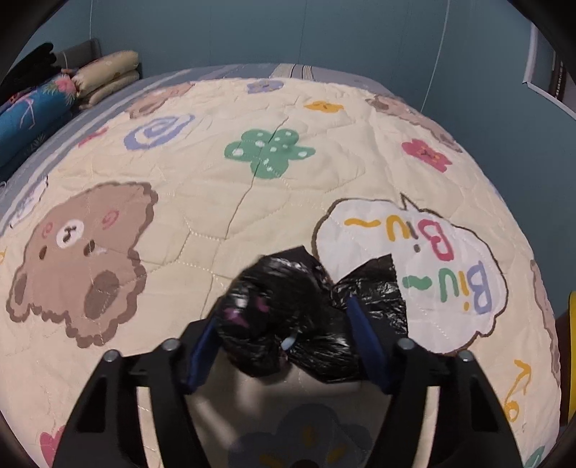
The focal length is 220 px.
Query: How far would I have to move to get from pixel (x=220, y=132) to pixel (x=334, y=131) in a straight line in cm?
Result: 14.8 centimetres
Query: Next: depth of pixel (x=220, y=132) minus depth of pixel (x=311, y=361). In cm, please.
Result: 15.1 centimetres
Query: Which of these two is further from the camera: pixel (x=433, y=89), pixel (x=453, y=323)?
Result: pixel (x=433, y=89)
Query: I'd like to know the distance between pixel (x=453, y=323) and pixel (x=311, y=361). In cm, please.
Result: 11.1 centimetres
